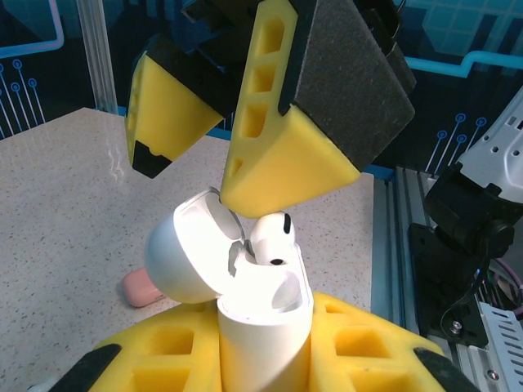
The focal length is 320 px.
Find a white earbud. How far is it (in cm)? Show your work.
Pixel: (273, 234)
Edge pixels: (250, 240), (294, 237)
Size in pixels = √((294 - 250)² + (240 - 237)²) = 44 px
Actual size ≈ 1.4 cm
Depth = focal length × actual size / size in pixels = 320 × 1.4 / 44 = 10.2 cm
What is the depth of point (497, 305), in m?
0.397
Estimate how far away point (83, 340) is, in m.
0.306
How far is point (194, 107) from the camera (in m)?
0.186
